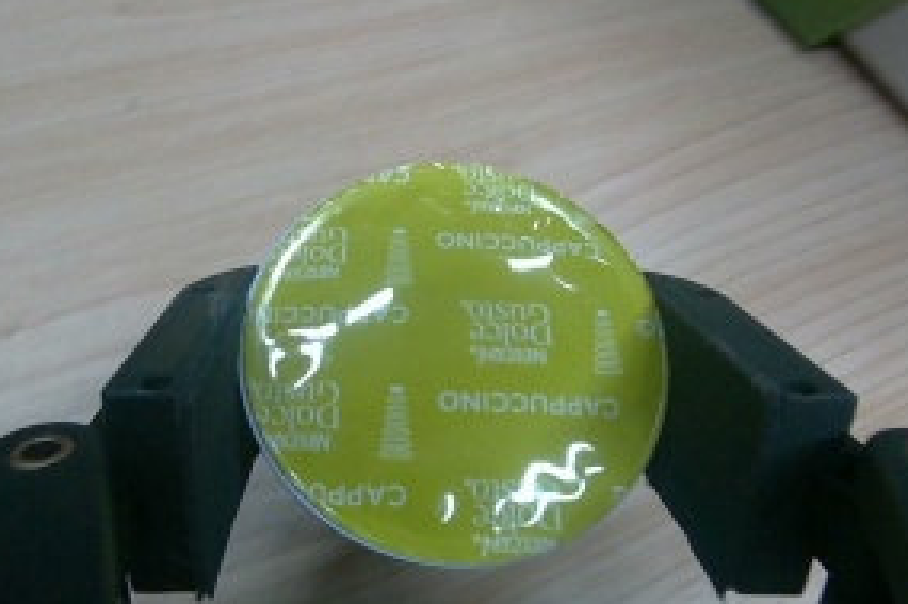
the depth at the capsule at column 455, row 359? A rough figure will do.
about 8 centimetres
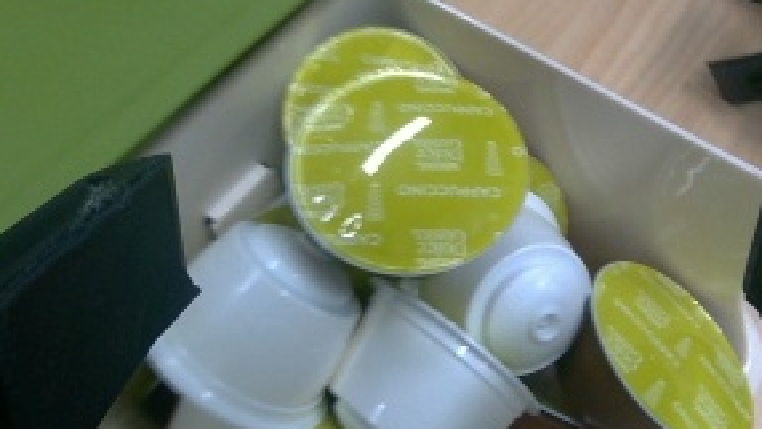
the depth at the coffee capsules at column 406, row 171? A rough figure will do.
about 13 centimetres
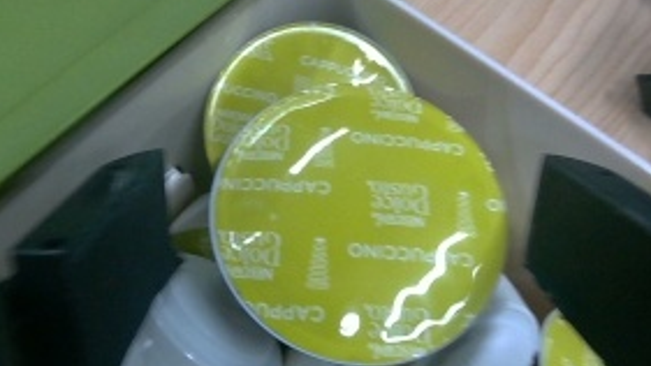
the depth at the yellow-green cappuccino capsule at column 357, row 225? A rough figure will do.
about 9 centimetres
